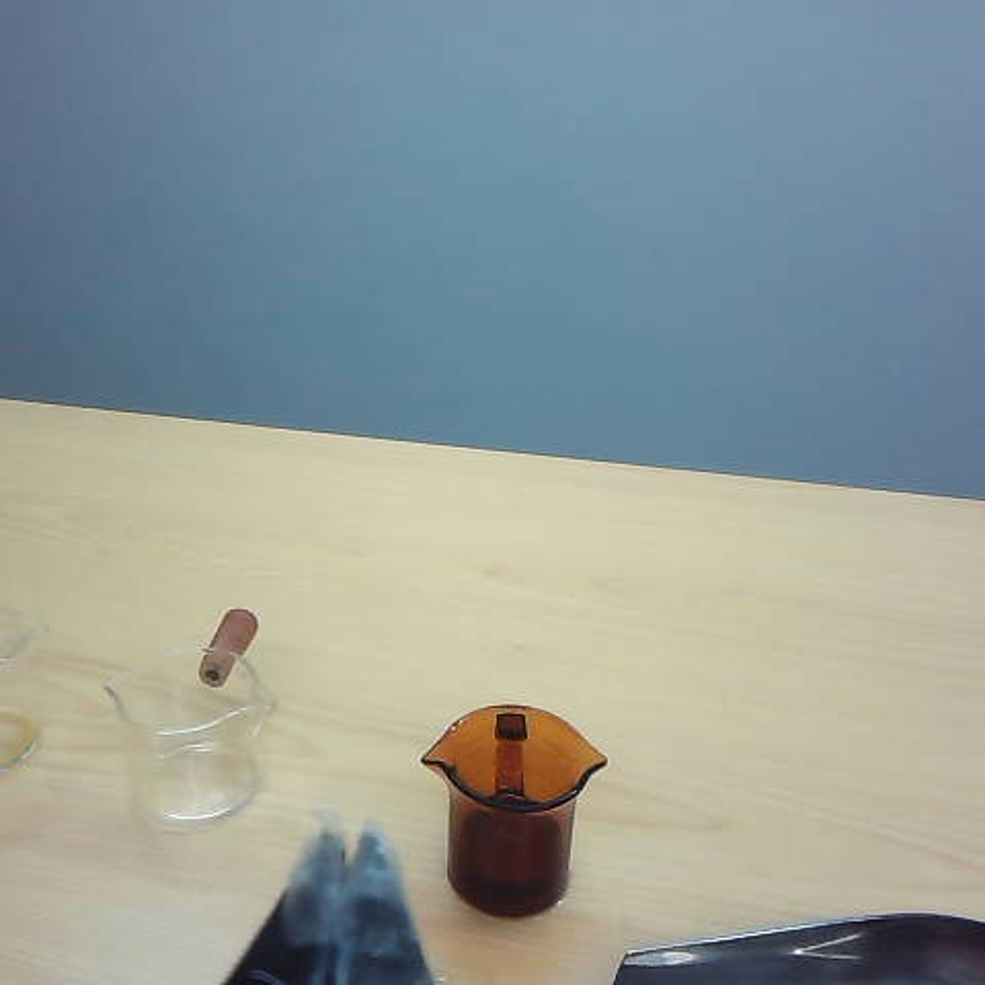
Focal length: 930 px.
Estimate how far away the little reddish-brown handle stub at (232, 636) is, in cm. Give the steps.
Actual size ≈ 4.3 cm
Opposite edges: (207, 682), (247, 610)
Size in pixels = sqrt((247 - 207)^2 + (682 - 610)^2) = 82 px
Depth = focal length * actual size / size in pixels = 930 * 4.3 / 82 = 48.8 cm
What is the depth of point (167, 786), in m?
0.434
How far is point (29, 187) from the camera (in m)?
0.921
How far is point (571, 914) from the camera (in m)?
0.376
